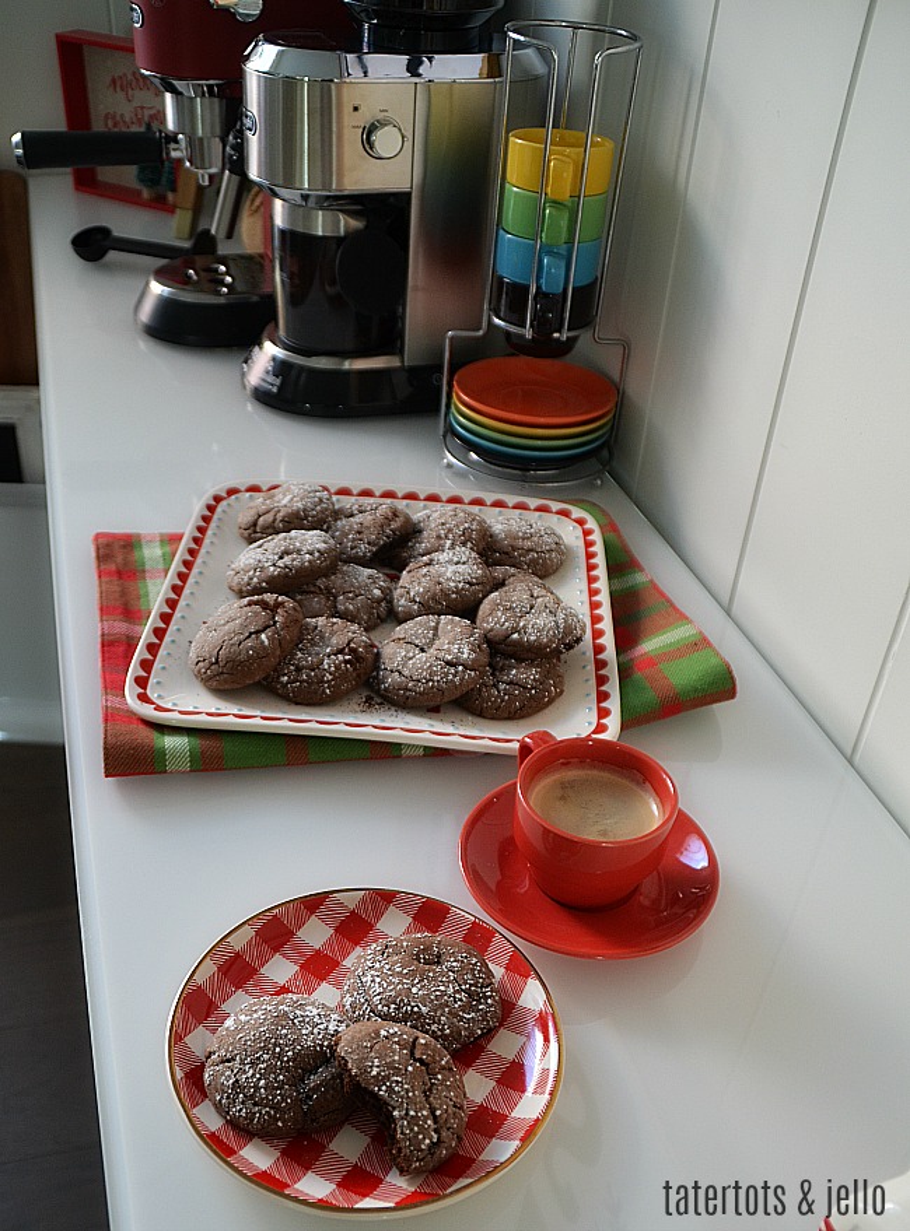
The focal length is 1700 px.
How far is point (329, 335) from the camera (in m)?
1.178
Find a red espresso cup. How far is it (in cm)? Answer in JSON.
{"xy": [591, 817], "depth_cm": 76.6}
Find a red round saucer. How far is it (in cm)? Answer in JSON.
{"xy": [588, 928], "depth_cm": 76.2}
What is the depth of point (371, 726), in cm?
85.2
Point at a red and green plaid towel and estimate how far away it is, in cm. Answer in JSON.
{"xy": [150, 747], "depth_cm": 83.2}
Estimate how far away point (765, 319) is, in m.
0.930
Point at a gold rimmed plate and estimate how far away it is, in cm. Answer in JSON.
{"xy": [360, 1143], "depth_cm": 67.2}
